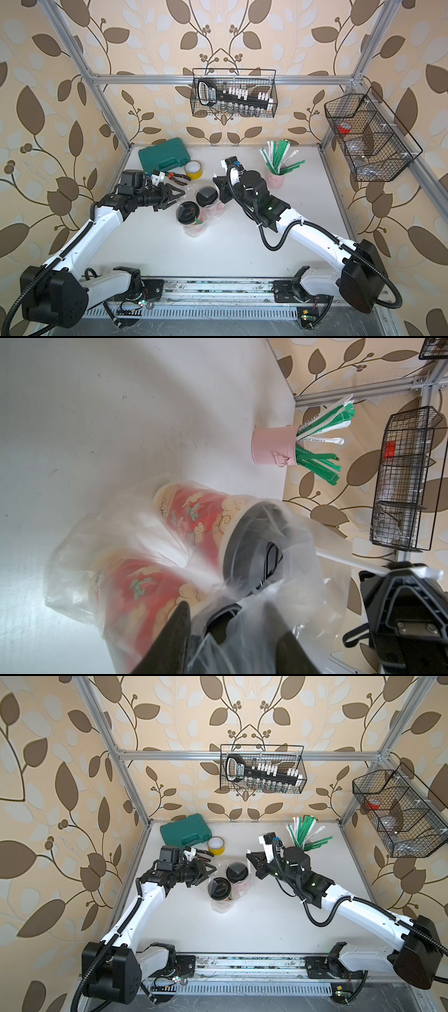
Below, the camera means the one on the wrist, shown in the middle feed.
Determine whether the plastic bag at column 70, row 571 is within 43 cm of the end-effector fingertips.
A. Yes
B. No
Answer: A
